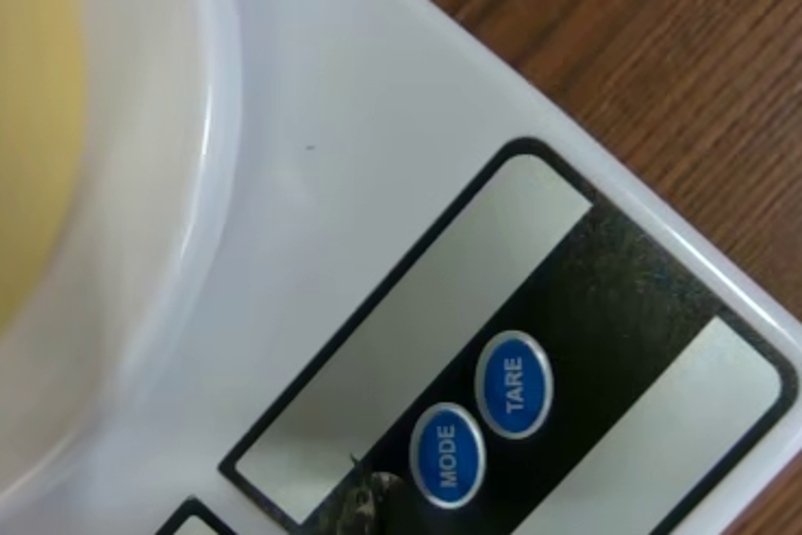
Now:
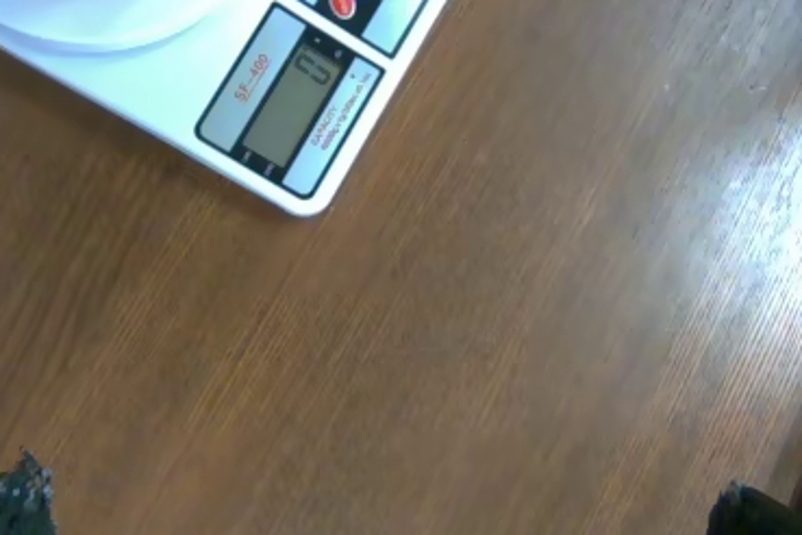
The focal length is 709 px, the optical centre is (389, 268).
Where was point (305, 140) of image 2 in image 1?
out of view
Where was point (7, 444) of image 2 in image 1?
out of view
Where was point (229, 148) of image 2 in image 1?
out of view
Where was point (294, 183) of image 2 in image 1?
out of view
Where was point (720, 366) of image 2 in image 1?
out of view
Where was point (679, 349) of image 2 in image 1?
out of view
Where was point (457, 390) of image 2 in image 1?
out of view
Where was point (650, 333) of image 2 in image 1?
out of view
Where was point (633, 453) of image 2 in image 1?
out of view
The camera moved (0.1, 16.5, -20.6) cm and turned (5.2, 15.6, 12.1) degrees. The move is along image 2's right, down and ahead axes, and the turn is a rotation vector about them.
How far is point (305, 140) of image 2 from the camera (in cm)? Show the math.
In image 1: out of view, so can't triangulate
Depth ≈ 29.7 cm
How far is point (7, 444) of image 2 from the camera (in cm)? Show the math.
In image 1: out of view, so can't triangulate
Depth ≈ 28.8 cm
